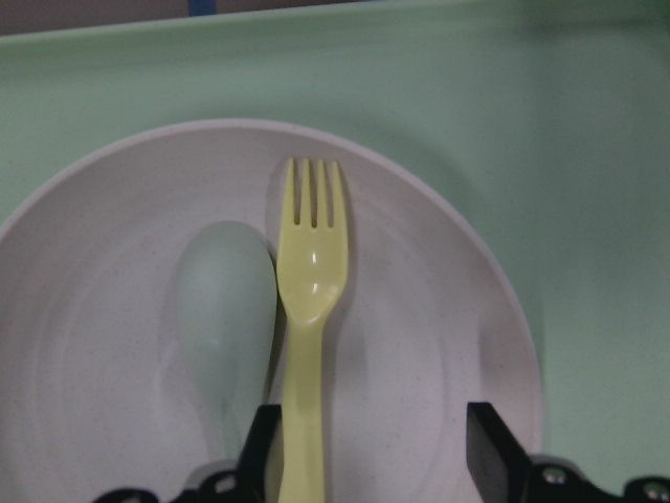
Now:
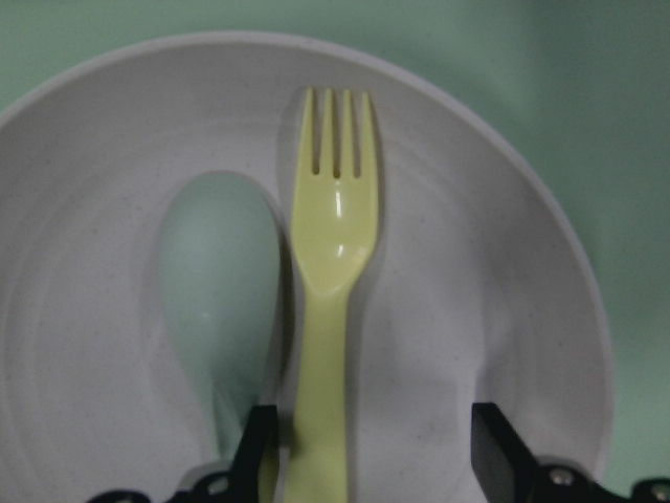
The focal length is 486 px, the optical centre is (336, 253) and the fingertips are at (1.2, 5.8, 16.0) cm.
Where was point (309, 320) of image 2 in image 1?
[292, 344]
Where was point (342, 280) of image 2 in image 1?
[318, 312]
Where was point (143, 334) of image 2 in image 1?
[156, 358]
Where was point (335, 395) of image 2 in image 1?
[314, 409]
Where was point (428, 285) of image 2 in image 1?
[392, 315]
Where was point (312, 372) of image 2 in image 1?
[294, 390]
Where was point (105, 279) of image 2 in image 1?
[125, 311]
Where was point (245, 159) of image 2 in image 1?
[242, 212]
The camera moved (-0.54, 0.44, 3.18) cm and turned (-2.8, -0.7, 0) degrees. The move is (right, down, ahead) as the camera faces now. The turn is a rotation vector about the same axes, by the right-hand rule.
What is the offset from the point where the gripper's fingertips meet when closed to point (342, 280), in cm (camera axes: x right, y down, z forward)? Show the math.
Same point in image 1: (318, 312)
Lens distortion: small, but the point shifts too little to triangulate reliably
Depth ≈ 14.2 cm
Right of the camera = (x − centre x) × depth / focal length = (342 − 336) × 14.2 / 486 = 0.2 cm
Down from the camera = (y − centre y) × depth / focal length = (280 − 253) × 14.2 / 486 = 0.8 cm
From the fingertips = (right, down, depth) − fingertips = (0.2, 0.8, 14.2) − (1.2, 5.8, 16.0) = (-1.0, -5.0, -1.8) cm
Between the fingers? no
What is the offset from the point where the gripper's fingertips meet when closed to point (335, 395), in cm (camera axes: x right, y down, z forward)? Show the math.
Same point in image 1: (314, 409)
Lens distortion: small
With the camera's turn undone = (314, 409) rotated by (2.8, 0.7, 0) degrees = (320, 383)
Disparity in x = 320 − 335 = -15 px
Pixels from centre = 320 − 336 = -16 px
Depth = (focal length × move right − pixels from centre × move ahead) / disparity = (486 × (-0.54) − (-16) × 3.18) / (-15) = (-262.44 − (-50.88)) / (-15) = -211.56 / (-15) = 14.1 cm
Right of the camera = (x − centre x) × depth / focal length = (335 − 336) × 14.1 / 486 = 0.0 cm
Down from the camera = (y − centre y) × depth / focal length = (395 − 253) × 14.1 / 486 = 4.1 cm
From the fingertips = (right, down, depth) − fingertips = (0.0, 4.1, 14.1) − (1.2, 5.8, 16.0) = (-1.2, -1.7, -1.9) cm
Between the fingers? no
